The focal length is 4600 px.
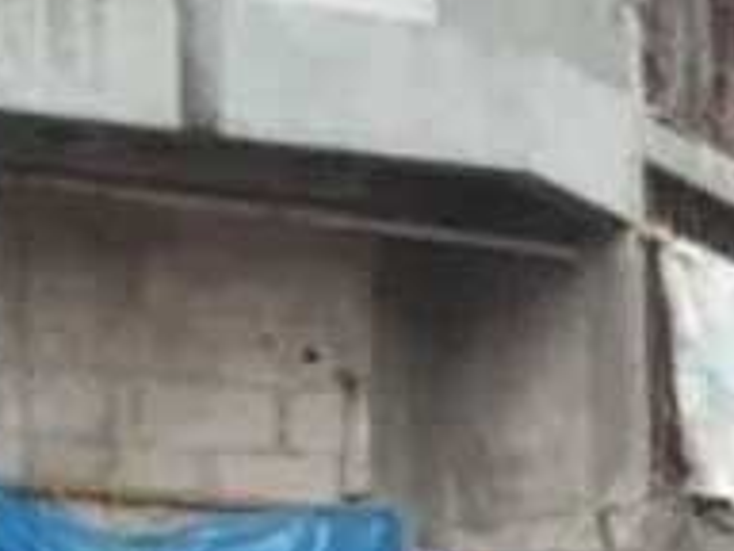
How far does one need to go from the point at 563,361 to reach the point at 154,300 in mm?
2343

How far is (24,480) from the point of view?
16.3 metres

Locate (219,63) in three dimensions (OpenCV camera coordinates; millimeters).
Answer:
(-510, -737, 16056)

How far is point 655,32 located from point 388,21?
5.06 metres

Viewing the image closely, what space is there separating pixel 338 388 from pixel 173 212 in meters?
1.35

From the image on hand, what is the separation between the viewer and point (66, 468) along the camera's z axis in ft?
54.2

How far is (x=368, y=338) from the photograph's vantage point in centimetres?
1839

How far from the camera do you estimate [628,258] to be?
19.1 metres

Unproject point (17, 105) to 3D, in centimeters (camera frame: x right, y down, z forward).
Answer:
(-115, -56, 1525)

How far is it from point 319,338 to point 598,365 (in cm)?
140

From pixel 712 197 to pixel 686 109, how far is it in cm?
46

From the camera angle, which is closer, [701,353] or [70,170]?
[70,170]

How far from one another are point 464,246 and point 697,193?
12.3ft

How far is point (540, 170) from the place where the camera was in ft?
58.7

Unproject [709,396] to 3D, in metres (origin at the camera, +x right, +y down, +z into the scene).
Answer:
(1.51, 0.53, 20.25)

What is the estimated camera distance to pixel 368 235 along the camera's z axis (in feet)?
59.6

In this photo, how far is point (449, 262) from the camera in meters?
18.8

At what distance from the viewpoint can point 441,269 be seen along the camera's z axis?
1881 cm

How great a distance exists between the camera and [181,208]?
56.1ft
